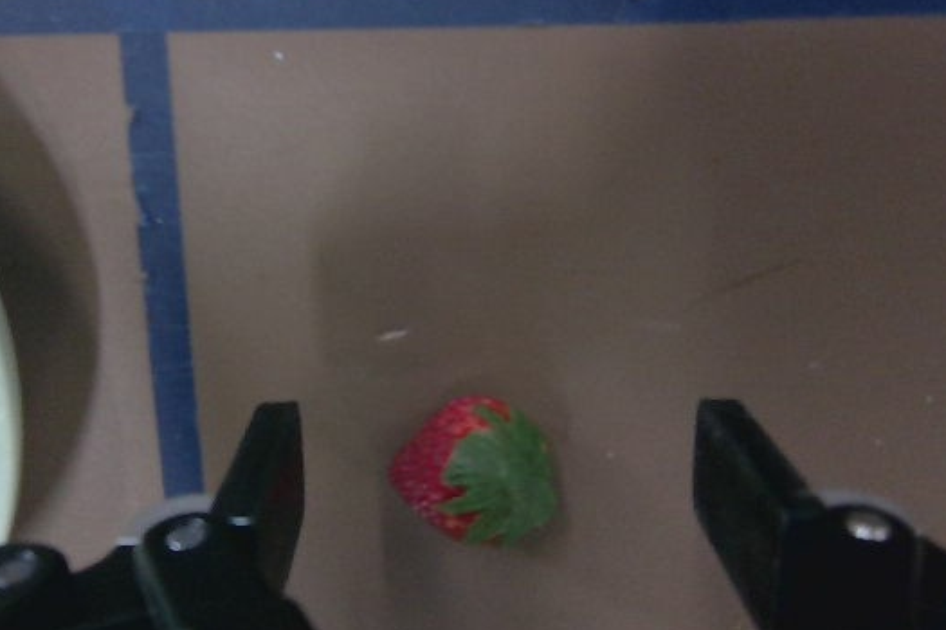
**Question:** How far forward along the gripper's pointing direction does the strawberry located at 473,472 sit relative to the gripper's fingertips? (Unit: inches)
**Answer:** ~1.0 in

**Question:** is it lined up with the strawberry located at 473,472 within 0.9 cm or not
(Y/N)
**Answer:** N

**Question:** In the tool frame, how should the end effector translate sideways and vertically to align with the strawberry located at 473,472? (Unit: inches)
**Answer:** left 0.2 in, down 0.8 in

